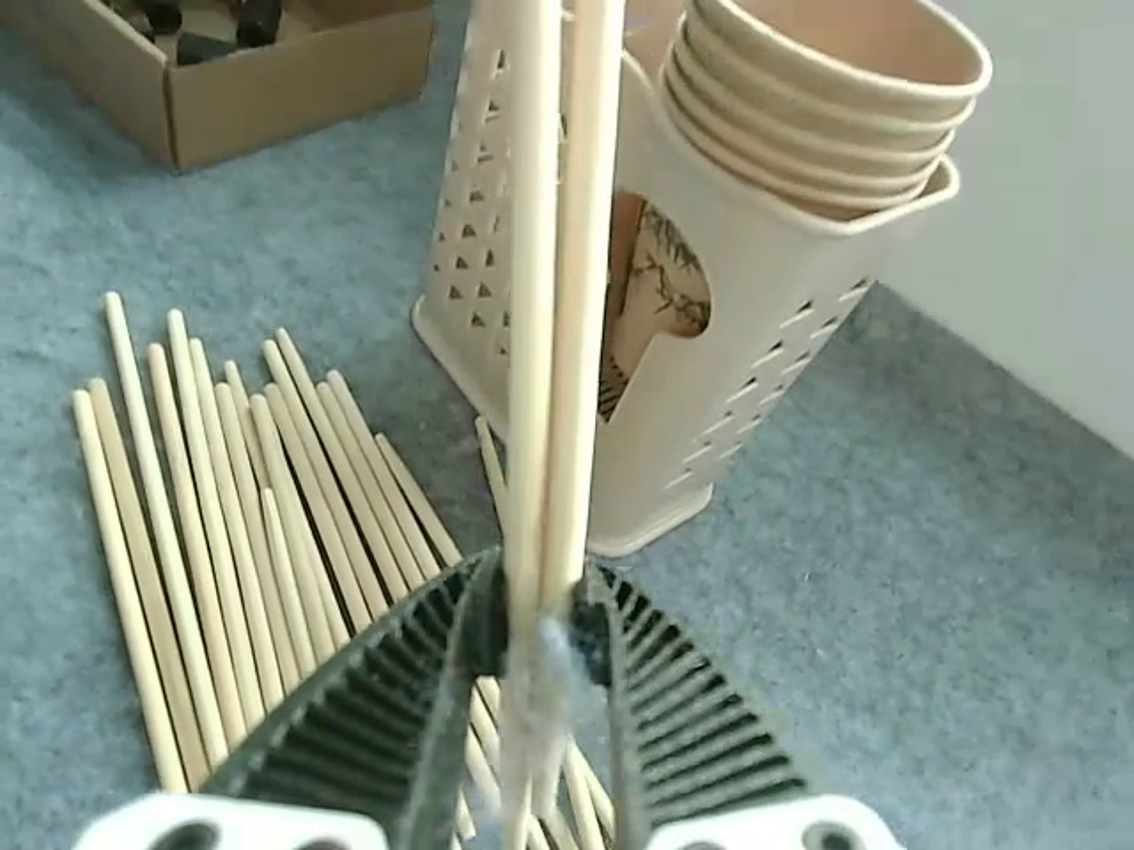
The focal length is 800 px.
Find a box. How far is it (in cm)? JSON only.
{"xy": [266, 82], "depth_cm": 35.1}
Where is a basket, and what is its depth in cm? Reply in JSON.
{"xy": [743, 383], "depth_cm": 23.4}
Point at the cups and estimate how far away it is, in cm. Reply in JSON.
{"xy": [823, 89], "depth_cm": 16.7}
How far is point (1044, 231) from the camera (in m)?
0.413
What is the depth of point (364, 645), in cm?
9.8
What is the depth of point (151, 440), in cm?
26.7
